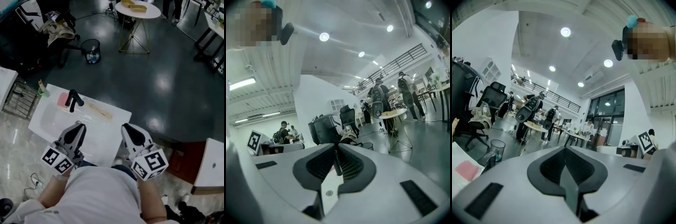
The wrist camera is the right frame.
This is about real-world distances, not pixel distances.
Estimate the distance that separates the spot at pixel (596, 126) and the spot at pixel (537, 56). Just about 7.4 meters.
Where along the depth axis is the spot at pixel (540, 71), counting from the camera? 5.7 meters, roughly.
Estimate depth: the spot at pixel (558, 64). Depth: 4.7 meters.
